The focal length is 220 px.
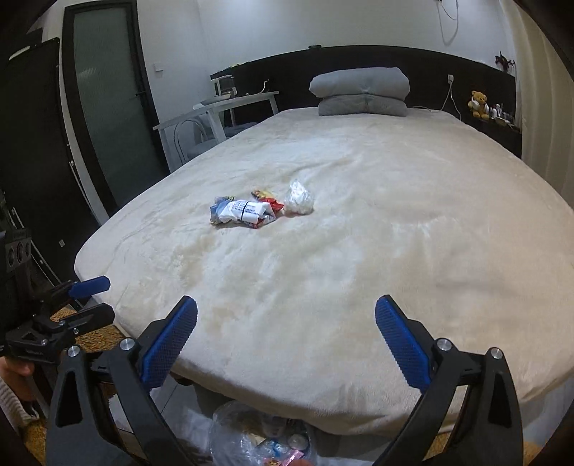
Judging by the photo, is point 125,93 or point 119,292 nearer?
point 119,292

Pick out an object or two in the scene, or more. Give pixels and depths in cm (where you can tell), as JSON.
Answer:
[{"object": "chair", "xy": [203, 146]}, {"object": "crumpled white bag", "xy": [298, 203], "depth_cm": 34.9}, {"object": "white printed packet", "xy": [244, 212], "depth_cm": 34.5}, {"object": "dark door", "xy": [107, 107]}]

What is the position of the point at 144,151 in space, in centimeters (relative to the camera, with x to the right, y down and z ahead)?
(-105.0, -65.6, 132.6)

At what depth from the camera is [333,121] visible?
1049 mm

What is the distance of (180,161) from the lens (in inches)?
59.27

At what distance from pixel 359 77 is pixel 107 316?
1.625 m

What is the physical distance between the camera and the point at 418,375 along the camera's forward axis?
0.061 meters

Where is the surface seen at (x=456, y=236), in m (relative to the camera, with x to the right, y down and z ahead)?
(0.246, -0.003, 0.243)

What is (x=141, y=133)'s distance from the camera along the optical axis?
1264mm

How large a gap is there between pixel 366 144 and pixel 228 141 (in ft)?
2.309

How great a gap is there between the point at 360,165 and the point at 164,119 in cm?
169.7

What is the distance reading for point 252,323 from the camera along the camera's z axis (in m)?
0.233

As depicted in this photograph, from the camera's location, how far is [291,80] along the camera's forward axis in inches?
63.98

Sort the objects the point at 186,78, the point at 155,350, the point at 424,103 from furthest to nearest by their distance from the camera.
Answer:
the point at 186,78 → the point at 424,103 → the point at 155,350

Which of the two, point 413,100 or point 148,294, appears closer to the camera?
point 148,294

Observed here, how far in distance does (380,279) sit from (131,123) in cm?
176.5

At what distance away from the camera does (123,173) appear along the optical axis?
1203 millimetres

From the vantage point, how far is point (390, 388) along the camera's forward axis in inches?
5.95
